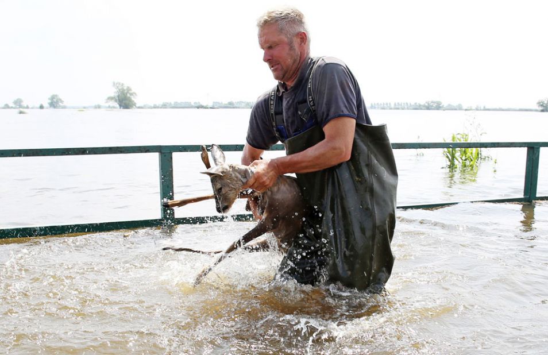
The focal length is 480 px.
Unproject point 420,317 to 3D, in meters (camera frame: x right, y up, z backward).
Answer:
(0.97, -0.93, -3.19)

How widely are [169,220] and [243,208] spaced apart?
92 centimetres

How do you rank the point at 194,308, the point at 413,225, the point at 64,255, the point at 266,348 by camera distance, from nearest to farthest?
1. the point at 266,348
2. the point at 194,308
3. the point at 64,255
4. the point at 413,225

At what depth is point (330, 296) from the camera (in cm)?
332

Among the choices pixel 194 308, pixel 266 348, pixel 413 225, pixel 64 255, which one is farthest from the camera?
pixel 413 225

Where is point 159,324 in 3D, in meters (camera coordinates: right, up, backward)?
(-0.73, -0.93, -3.04)

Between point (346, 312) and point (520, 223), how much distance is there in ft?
12.9

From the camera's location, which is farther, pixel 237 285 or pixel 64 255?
pixel 64 255

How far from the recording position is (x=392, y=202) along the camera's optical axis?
3227 mm

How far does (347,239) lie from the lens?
317 centimetres

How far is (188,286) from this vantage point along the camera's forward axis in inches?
145

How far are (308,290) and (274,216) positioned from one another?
1.96ft

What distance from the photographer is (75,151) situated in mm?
5562

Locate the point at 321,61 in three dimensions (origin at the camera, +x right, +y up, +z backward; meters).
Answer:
(0.31, 0.74, -3.06)

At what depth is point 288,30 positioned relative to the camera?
10.3ft

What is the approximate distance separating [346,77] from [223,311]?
1.75 metres

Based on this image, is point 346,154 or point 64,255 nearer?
point 346,154

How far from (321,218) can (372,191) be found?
16.1 inches

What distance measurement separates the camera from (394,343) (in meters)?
2.81

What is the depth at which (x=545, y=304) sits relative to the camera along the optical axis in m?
3.51

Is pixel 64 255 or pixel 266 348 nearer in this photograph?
pixel 266 348

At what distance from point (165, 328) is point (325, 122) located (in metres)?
1.62

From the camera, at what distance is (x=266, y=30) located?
10.3 ft
